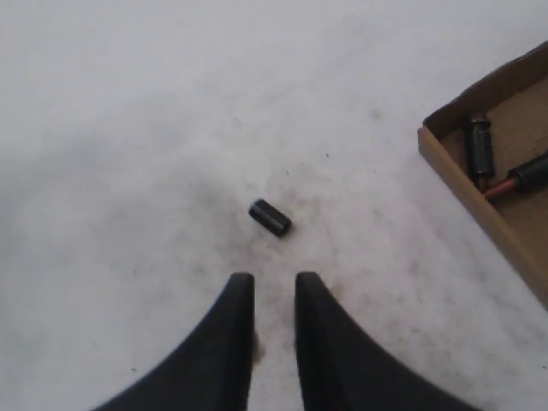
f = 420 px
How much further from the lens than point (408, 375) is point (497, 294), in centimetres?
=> about 22.3 cm
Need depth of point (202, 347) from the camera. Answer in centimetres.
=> about 7.9 cm
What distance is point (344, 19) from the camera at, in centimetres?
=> about 40.5 cm
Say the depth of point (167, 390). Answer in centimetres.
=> about 6.4 cm
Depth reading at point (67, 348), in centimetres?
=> about 36.0 cm
